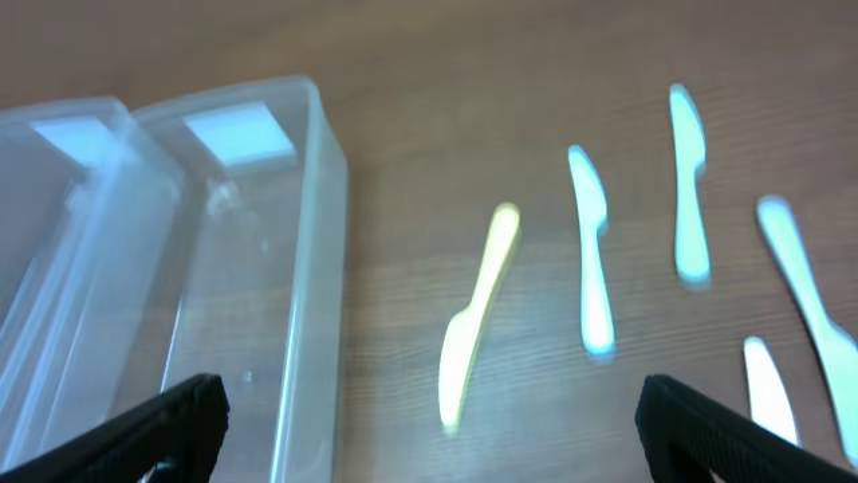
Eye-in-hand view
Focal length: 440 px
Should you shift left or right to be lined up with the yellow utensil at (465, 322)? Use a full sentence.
The yellow utensil at (465, 322) is positioned to the gripper's right.
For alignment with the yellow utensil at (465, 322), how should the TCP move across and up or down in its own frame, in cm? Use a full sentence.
To center the yellow utensil at (465, 322) on the tool axis, the gripper moves 3.0 cm right and 12.7 cm down.
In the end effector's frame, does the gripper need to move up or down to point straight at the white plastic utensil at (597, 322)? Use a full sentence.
In the gripper's frame, the vertical direction toward the white plastic utensil at (597, 322) is down.
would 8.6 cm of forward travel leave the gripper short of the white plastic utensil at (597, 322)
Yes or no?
yes
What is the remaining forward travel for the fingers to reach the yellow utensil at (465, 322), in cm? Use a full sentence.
The approach depth from the fingertips to the yellow utensil at (465, 322) is about 20.9 cm.
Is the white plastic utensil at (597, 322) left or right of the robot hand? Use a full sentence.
With the gripper as reference, the white plastic utensil at (597, 322) sits to the right.
